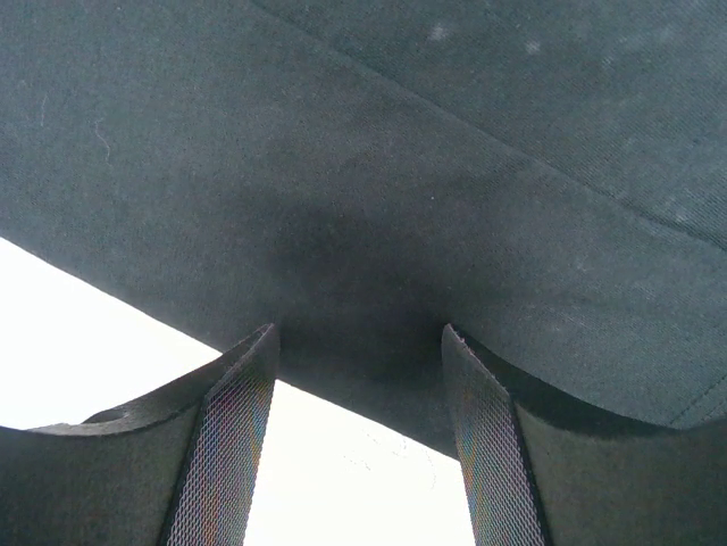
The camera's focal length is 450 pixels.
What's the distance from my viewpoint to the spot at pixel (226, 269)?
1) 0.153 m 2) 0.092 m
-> 1) 0.153 m
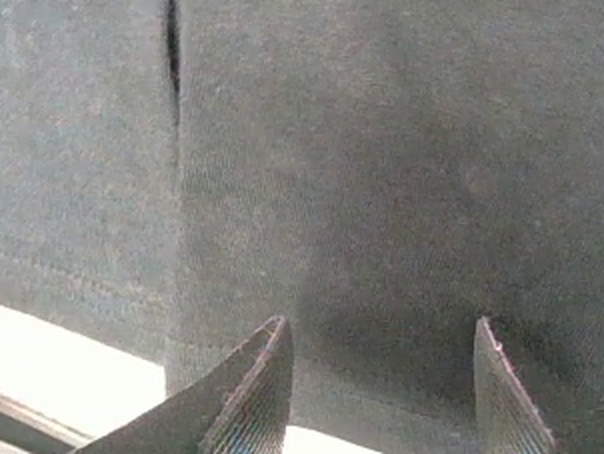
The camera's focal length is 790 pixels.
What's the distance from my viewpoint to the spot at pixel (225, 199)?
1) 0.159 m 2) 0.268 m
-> 1) 0.159 m
